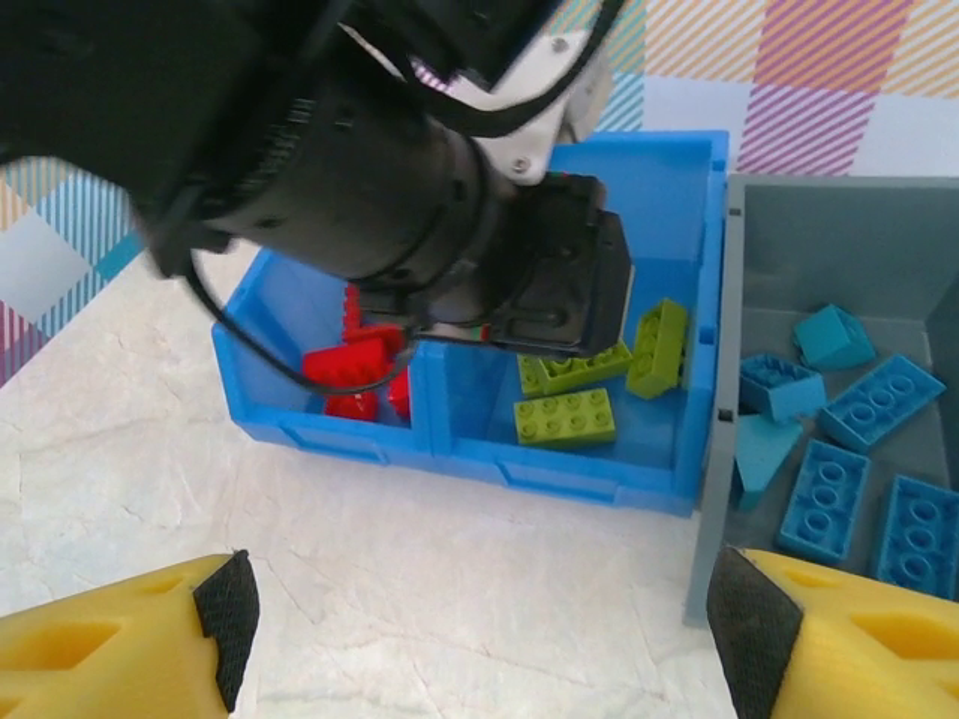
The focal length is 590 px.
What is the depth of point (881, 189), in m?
0.33
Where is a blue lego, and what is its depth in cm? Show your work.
Position in the image: (896, 388)
Edge pixels: (833, 439), (922, 369)
Span in pixels = √((922 − 833)² + (439 − 369)²) = 113 px
Real span ≈ 7.1 cm
Distance = focal length × real span ÷ span in pixels = 590 × 7.1 ÷ 113 = 37.1 cm
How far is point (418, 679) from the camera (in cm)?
34.1
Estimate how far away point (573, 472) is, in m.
0.34
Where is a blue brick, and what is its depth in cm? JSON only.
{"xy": [830, 483], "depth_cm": 33.2}
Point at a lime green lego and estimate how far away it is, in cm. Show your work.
Position in the image: (567, 420)
Edge pixels: (518, 429), (611, 414)
Span in pixels = √((611 − 518)² + (429 − 414)²) = 94 px
Real span ≈ 6.2 cm
Distance = focal length × real span ÷ span in pixels = 590 × 6.2 ÷ 94 = 38.9 cm
